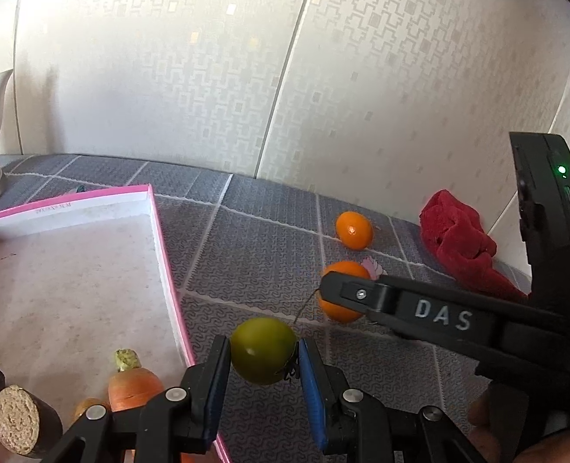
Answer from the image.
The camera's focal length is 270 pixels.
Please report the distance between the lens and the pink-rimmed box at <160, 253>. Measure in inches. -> 6.4 inches.
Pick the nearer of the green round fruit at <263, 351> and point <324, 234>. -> The green round fruit at <263, 351>.
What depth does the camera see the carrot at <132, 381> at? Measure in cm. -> 9.0 centimeters.
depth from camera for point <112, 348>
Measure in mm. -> 120 millimeters.
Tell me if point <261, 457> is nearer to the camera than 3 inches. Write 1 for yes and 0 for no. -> 0
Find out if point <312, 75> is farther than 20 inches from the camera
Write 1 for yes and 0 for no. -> 0
